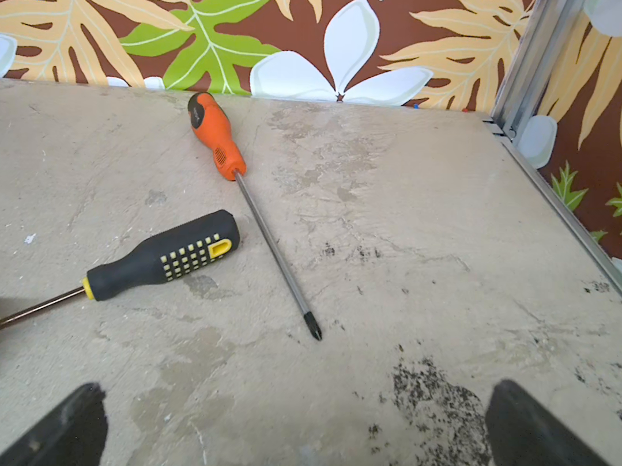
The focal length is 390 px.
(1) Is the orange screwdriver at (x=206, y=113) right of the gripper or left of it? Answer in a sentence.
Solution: That's left.
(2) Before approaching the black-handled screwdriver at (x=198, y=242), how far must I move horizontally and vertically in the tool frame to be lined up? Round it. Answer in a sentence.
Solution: You'd move 6 cm left and 5 cm down.
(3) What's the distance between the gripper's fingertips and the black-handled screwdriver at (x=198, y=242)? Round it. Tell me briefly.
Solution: 16 cm, roughly.
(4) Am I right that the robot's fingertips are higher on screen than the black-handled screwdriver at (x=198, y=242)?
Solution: No.
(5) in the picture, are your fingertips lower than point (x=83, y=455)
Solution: No.
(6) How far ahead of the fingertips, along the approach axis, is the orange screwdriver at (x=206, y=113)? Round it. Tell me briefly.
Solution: Roughly 28 cm.
